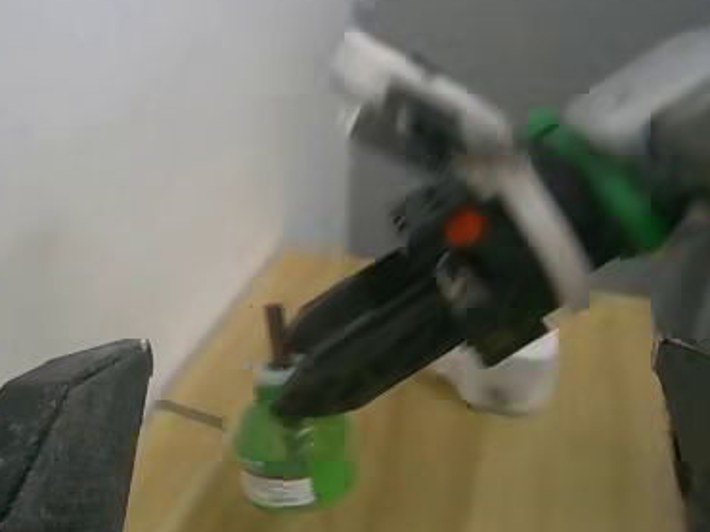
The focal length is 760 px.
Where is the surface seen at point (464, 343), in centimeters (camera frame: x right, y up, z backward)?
(3.5, -2.5, -24.9)

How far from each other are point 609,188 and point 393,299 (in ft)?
0.26

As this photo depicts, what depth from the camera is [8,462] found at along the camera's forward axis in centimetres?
6.7

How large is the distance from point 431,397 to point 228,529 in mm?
150

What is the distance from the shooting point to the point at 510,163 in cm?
23.6

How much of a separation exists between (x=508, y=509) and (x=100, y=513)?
1.054 ft

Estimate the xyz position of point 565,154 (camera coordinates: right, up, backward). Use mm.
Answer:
(67, 36, -247)

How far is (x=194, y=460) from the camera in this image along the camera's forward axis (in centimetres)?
40.1

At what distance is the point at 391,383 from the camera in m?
0.26

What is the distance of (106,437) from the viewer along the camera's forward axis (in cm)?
8.3

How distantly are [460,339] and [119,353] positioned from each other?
168mm

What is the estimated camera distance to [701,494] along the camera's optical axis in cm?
8.8

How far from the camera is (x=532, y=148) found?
9.75 inches

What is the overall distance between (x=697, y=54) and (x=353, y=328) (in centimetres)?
14.2

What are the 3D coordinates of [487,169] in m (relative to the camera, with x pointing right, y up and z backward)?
(0.040, 0.030, -0.235)

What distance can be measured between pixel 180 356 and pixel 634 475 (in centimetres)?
27.2

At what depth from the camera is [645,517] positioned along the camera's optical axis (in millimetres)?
365

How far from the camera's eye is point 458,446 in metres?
0.41
